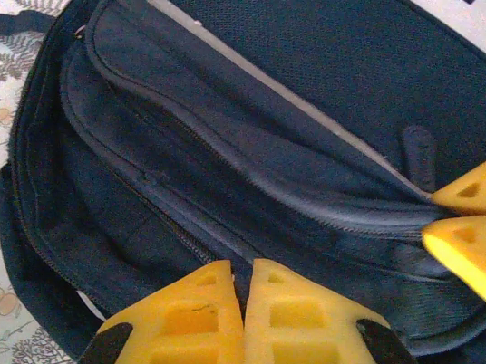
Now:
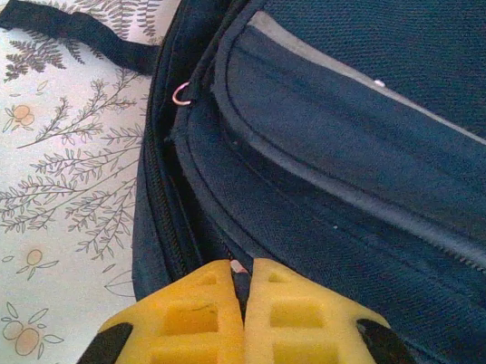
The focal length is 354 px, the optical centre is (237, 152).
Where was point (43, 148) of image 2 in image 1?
hidden
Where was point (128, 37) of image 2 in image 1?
hidden
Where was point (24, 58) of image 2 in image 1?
[4, 67]
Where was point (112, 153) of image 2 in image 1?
hidden
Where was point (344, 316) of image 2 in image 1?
on the gripper
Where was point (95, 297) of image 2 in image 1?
hidden
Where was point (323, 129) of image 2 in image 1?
[215, 107]
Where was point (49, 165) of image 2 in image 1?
hidden
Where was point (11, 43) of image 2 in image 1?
out of view
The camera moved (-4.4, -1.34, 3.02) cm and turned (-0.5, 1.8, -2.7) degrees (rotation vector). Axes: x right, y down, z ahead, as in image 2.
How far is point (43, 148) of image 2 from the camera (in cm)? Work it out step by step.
Same point in image 1: hidden, so can't triangulate
Depth by eye ~ 21.9 cm
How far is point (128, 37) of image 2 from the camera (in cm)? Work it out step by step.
Same point in image 1: hidden, so can't triangulate
Depth by eye ~ 25.1 cm
